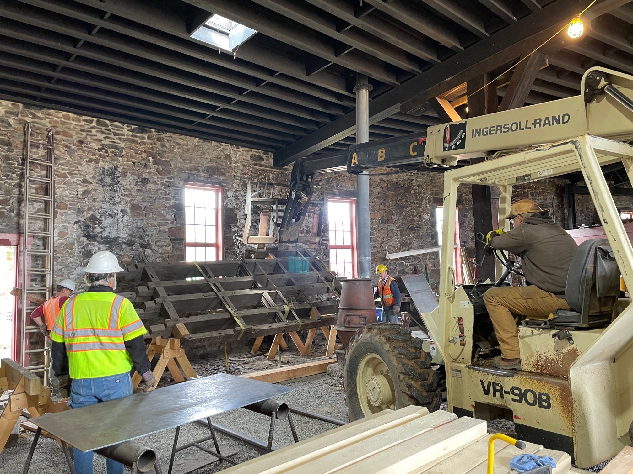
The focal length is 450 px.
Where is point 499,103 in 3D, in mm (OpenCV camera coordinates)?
(3682, -2685, 9117)

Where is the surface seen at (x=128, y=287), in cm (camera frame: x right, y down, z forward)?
(-323, 87, 781)

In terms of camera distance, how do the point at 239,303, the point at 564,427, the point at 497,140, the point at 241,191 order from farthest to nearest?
1. the point at 241,191
2. the point at 239,303
3. the point at 497,140
4. the point at 564,427

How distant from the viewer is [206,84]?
24.4ft

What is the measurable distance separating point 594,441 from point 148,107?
7.95 metres

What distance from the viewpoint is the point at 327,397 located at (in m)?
5.50

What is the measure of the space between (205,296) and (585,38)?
6.56 meters

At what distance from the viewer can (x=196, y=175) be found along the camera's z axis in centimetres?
956

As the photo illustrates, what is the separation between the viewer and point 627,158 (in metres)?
2.96

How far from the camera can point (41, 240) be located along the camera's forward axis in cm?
767

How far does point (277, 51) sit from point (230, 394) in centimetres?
526

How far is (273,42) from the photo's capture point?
666cm

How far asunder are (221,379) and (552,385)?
8.18ft

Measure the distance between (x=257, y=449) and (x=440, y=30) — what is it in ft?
18.1

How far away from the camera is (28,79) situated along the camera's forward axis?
6914 millimetres

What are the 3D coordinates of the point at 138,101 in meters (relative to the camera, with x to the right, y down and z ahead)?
(-3.13, -2.39, 8.00)

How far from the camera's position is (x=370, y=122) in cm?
837

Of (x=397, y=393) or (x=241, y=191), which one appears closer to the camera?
(x=397, y=393)

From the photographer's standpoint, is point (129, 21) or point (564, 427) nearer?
point (564, 427)

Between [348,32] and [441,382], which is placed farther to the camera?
[348,32]

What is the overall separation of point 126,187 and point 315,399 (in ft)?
18.5

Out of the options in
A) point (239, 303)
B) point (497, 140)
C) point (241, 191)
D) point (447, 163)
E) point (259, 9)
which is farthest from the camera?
point (241, 191)

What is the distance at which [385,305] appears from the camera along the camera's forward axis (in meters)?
8.39
